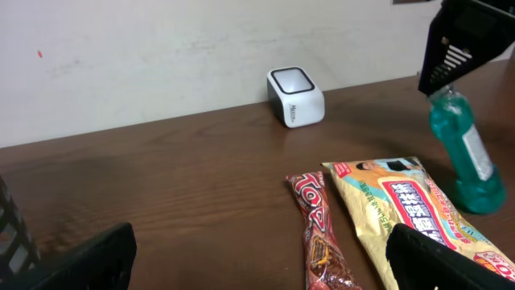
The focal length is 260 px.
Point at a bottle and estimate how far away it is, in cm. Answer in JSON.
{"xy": [479, 197], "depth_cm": 29.2}
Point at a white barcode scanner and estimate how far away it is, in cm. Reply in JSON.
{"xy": [295, 97], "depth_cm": 50.1}
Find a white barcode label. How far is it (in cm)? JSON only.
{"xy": [478, 153], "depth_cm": 27.5}
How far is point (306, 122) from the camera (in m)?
0.524
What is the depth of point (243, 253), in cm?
28.5
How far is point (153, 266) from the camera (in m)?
0.278
